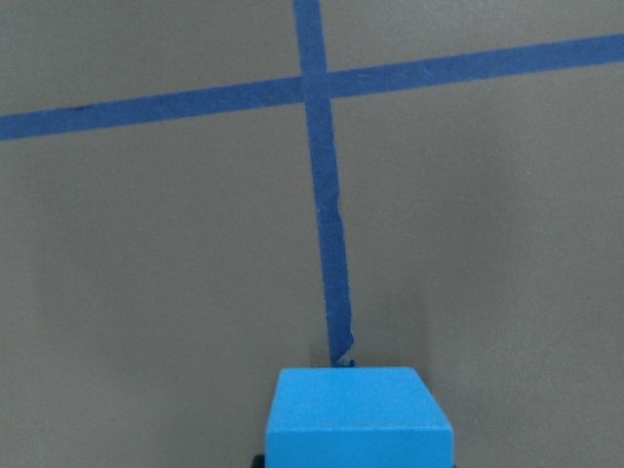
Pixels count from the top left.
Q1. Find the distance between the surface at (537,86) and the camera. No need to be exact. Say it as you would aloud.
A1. seventeen centimetres

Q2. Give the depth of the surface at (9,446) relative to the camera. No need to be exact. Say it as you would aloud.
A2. nineteen centimetres

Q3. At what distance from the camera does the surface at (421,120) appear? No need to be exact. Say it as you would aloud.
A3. seventeen centimetres

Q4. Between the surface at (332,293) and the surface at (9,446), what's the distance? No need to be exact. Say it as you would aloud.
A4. fifteen centimetres

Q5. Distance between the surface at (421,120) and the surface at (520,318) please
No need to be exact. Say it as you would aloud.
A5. eight centimetres

